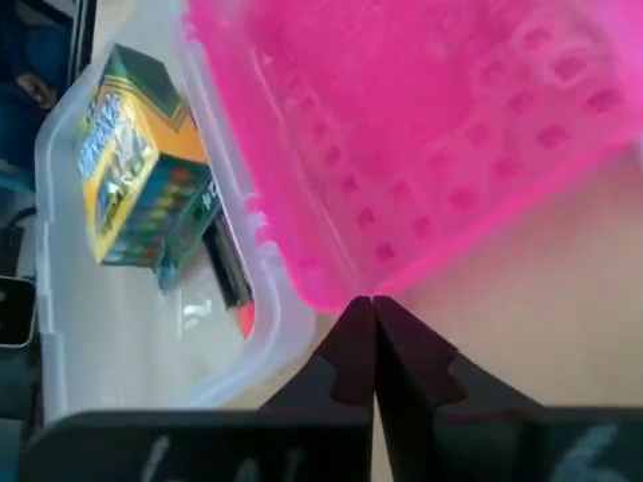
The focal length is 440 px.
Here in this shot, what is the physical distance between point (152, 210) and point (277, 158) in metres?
0.06

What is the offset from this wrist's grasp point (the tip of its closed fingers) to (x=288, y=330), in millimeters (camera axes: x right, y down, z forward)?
(-26, 13, 43)

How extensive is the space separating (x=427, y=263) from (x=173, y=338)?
0.14m

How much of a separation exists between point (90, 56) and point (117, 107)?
8.08 inches

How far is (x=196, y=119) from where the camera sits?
7.72 inches

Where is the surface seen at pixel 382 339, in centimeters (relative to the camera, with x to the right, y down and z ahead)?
(1.2, 1.9, 8.2)

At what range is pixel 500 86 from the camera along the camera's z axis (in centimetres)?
14.8

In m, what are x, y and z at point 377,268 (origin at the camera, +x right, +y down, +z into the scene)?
(0.020, 0.010, 0.158)

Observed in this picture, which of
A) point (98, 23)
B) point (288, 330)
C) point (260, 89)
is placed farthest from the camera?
point (98, 23)

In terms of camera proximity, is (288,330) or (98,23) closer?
(288,330)

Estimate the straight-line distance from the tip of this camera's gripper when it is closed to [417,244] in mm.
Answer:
50

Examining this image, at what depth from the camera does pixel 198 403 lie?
7.35 inches

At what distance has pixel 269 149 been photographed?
0.19 metres

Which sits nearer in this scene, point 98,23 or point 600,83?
point 600,83

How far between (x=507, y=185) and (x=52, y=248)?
0.790 feet

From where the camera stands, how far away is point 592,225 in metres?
0.12

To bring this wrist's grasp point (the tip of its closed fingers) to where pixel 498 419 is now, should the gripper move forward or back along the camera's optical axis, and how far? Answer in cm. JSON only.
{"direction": "back", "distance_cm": 6.5}

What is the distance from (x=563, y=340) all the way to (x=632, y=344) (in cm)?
1.7

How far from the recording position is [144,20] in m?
0.33

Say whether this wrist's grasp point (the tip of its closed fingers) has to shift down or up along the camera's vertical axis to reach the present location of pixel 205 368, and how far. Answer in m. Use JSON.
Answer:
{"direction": "down", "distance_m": 0.040}

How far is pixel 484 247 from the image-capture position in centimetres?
14.1

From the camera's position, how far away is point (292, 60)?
21.4 cm

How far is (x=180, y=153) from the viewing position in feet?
0.63

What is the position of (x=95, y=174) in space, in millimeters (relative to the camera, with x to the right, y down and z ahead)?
(-114, -34, 222)

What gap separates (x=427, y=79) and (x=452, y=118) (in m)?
0.02

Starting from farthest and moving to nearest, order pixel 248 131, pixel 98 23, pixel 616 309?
1. pixel 98 23
2. pixel 248 131
3. pixel 616 309

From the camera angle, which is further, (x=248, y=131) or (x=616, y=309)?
(x=248, y=131)
